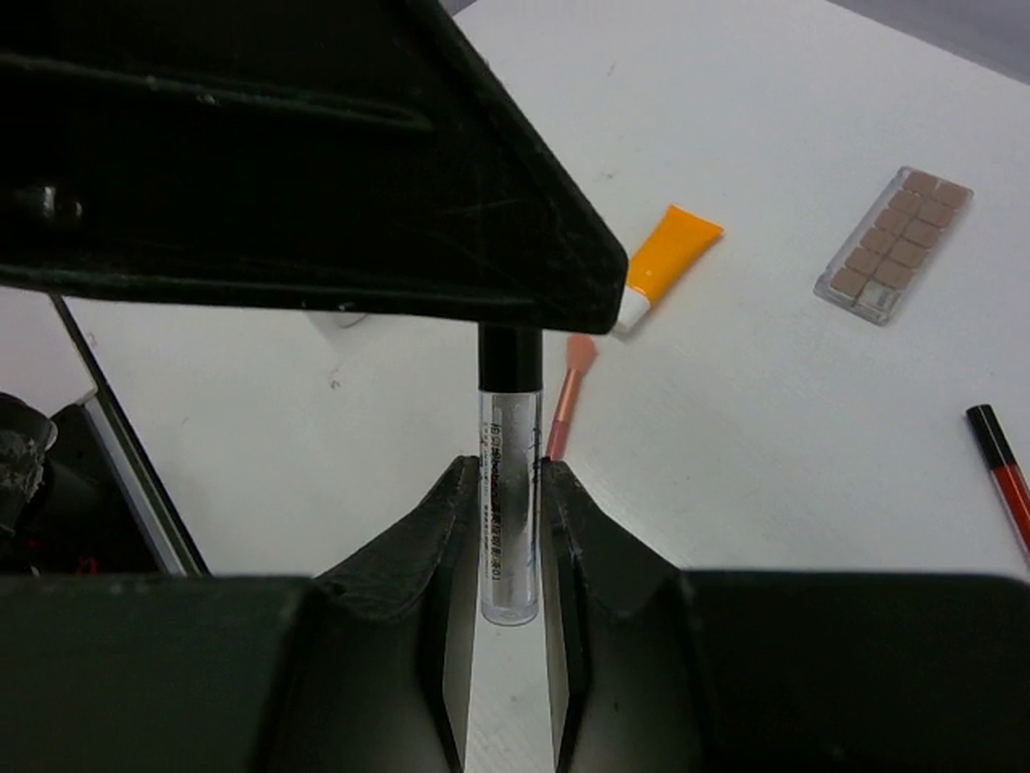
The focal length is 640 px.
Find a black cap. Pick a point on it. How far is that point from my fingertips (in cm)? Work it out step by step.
Where the fingertips would meet: pixel (509, 473), depth ≈ 14.9 cm
Black cap: pixel (982, 417), depth ≈ 36.4 cm
Ahead = object depth − fingertip depth = 36.4 − 14.9 = 21.5 cm
Right of the fingertips ≈ 27.5 cm
Down from the fingertips ≈ -0.1 cm
Total distance = √(ahead² + right² + down²) = √(21.5² + 27.5² + (-0.1)²) = 34.9 cm
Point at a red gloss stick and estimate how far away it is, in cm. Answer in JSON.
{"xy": [995, 450], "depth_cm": 35.6}
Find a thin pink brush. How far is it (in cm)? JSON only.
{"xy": [581, 353], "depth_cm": 43.3}
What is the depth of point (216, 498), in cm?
43.3
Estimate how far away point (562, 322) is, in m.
0.092
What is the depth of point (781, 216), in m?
0.466
